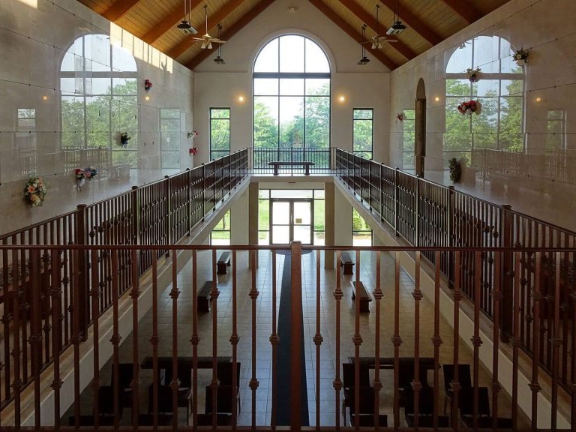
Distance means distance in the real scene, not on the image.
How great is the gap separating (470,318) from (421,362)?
3321 mm

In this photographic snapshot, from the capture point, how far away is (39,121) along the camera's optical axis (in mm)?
8346

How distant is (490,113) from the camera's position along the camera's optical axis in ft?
34.2

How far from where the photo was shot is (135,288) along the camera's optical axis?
312 cm

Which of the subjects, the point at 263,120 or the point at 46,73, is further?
the point at 263,120

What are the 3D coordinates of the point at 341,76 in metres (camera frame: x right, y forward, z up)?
(1.86, 20.30, 4.82)

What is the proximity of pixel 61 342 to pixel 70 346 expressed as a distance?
0.22 m

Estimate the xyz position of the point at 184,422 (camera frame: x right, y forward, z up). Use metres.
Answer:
(-1.47, 8.30, -2.92)

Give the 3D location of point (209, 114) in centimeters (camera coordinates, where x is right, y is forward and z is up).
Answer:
(-273, 2045, 354)

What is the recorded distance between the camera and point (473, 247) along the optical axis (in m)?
3.06

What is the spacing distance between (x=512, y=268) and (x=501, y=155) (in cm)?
630

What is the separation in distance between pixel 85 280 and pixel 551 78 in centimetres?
681

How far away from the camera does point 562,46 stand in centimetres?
777

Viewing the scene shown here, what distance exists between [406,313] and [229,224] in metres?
10.0

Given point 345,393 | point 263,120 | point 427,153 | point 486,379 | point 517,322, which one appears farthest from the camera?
point 263,120

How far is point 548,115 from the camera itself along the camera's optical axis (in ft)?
26.8

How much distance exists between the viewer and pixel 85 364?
4156 mm

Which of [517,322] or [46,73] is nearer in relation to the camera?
[517,322]

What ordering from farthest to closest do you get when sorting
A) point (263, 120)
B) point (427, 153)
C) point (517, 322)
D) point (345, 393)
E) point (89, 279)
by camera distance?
point (263, 120) → point (427, 153) → point (345, 393) → point (89, 279) → point (517, 322)

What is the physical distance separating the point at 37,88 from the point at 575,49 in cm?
723

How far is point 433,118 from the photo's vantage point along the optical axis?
14357 millimetres

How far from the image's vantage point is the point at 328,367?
999 centimetres

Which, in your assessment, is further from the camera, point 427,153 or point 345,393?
point 427,153
